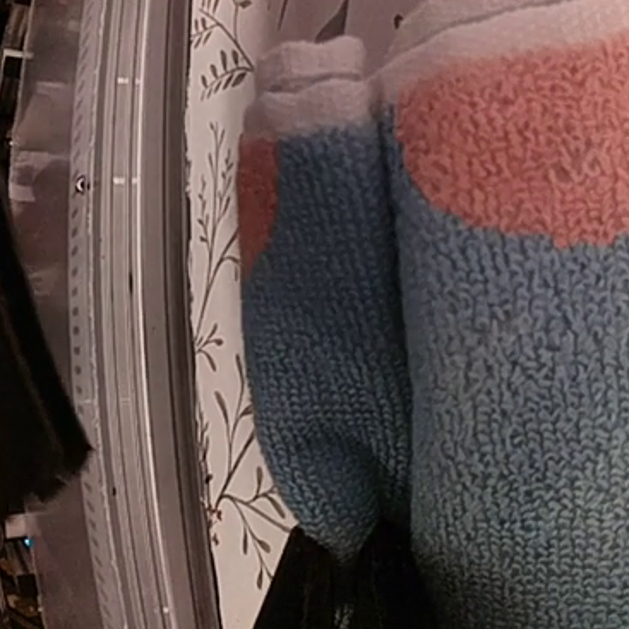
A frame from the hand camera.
> sideways and vertical correction to aim the gripper at the towel at <563, 256>? No need to be exact.
Right 2cm / up 6cm.
> What is the distance between the camera and the towel at <563, 256>? No need to be exact.
6cm.
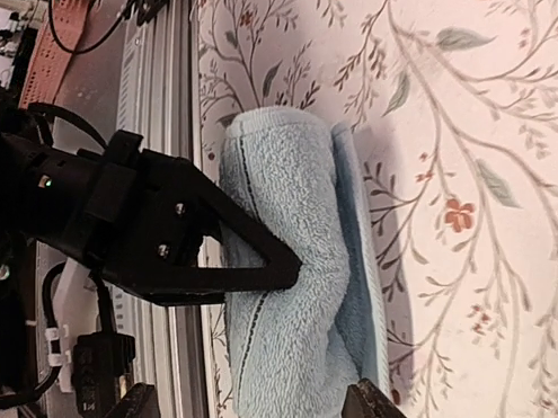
> What is the distance between the camera and the plain light-blue towel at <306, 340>? No need to be exact.
17cm.
